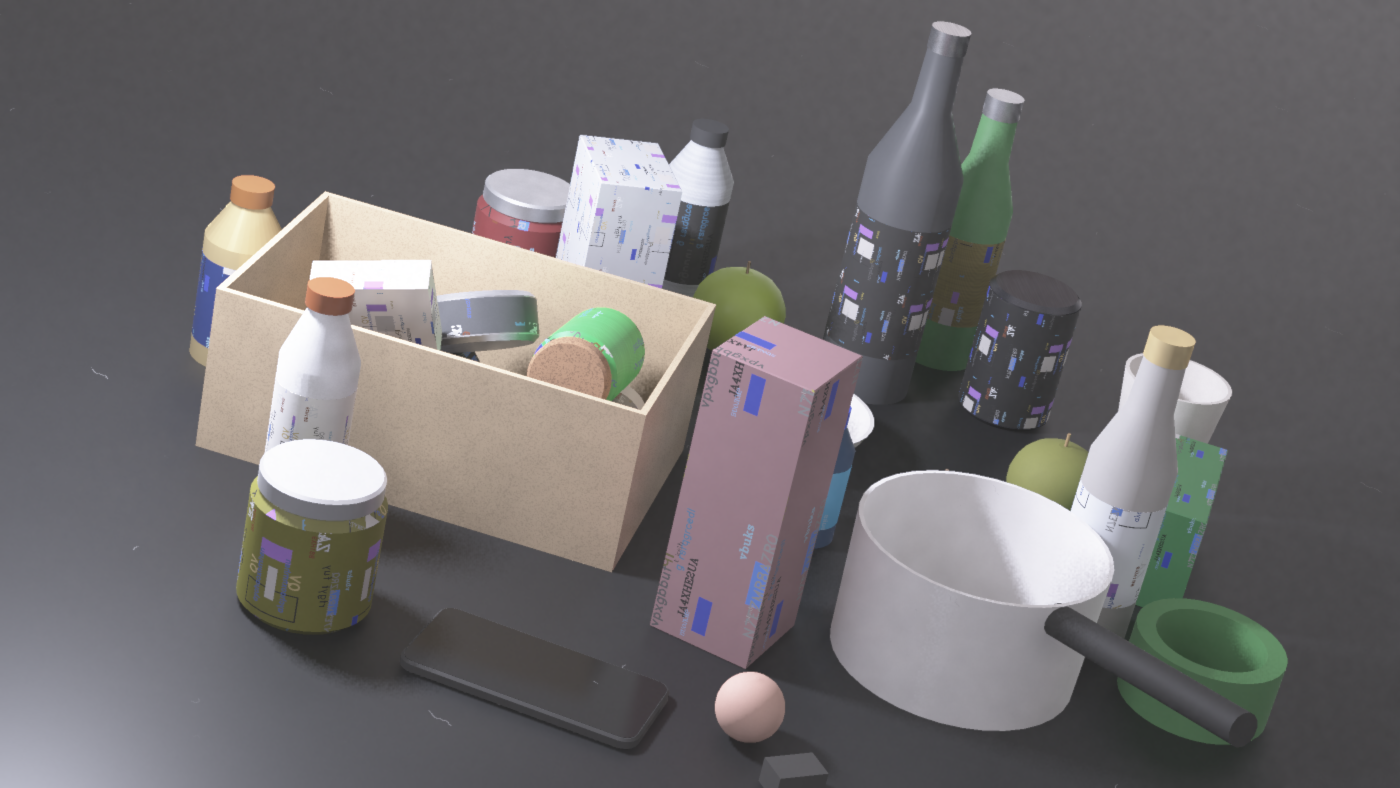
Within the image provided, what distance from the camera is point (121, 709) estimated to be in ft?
4.92

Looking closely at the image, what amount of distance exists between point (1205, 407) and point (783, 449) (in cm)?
47.5

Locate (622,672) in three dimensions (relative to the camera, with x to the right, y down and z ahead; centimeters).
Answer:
(-4.8, 17.3, 162.8)

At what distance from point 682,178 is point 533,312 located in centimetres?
33.7

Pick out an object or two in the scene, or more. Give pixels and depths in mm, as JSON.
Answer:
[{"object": "phone", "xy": [536, 678], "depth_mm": 1602}]

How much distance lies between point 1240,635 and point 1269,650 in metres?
0.03

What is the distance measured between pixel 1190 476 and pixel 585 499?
45.1cm

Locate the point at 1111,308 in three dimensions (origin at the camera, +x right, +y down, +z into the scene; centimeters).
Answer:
(36.8, -7.6, 234.0)

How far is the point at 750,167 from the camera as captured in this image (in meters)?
2.47

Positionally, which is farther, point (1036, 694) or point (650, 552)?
point (650, 552)

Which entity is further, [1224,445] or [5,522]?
[1224,445]

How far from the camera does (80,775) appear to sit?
4.720 feet

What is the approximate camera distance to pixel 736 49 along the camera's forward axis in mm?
2768

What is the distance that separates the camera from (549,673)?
1.61m

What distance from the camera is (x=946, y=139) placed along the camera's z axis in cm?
198.5

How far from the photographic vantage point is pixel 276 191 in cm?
219.6

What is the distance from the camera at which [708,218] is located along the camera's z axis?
213.5cm

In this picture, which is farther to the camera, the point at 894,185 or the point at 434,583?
the point at 894,185
